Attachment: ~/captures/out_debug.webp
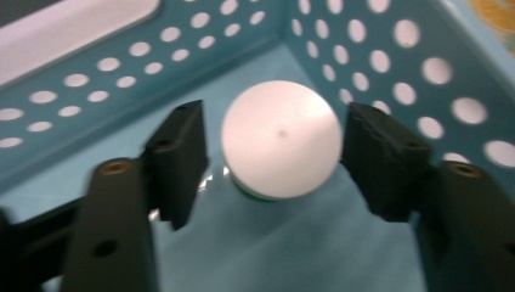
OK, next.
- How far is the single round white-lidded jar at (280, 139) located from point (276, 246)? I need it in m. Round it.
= 0.07
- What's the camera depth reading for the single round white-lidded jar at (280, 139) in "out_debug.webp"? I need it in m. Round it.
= 0.09
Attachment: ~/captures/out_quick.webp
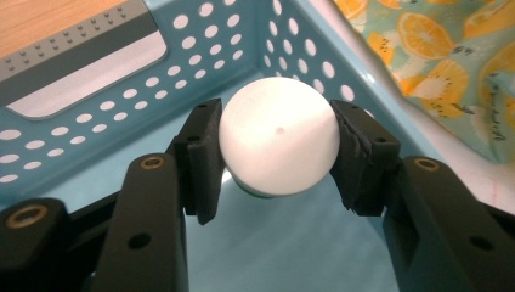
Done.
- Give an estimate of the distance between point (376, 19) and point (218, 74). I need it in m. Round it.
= 0.14
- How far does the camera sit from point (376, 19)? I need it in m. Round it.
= 0.21
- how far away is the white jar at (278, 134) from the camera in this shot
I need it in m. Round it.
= 0.08
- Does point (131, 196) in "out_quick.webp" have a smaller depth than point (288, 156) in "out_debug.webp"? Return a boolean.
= True
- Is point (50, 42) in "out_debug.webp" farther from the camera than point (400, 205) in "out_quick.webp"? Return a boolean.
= True
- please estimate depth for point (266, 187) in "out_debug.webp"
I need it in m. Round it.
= 0.08
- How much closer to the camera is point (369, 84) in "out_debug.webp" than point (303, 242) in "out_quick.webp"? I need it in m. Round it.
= 0.06
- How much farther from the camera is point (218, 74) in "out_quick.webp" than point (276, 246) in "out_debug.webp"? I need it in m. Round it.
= 0.06
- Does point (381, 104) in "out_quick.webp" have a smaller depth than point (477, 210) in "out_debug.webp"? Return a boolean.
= False
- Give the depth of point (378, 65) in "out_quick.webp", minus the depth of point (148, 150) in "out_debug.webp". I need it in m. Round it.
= 0.13
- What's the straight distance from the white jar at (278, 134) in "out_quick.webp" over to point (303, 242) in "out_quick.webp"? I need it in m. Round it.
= 0.11
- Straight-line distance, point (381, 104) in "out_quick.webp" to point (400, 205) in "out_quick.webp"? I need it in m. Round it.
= 0.06
